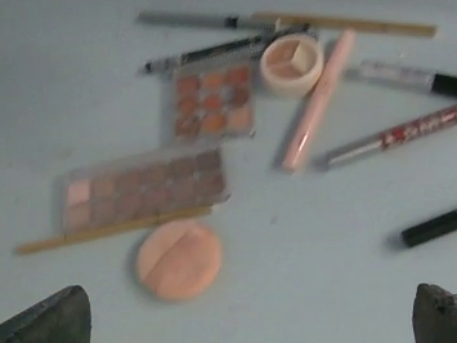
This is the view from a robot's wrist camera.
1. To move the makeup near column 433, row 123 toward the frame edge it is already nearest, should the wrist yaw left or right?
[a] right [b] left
[b] left
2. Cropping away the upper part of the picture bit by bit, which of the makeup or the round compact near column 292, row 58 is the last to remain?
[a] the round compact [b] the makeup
[b] the makeup
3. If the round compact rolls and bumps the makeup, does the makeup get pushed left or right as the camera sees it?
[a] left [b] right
[b] right
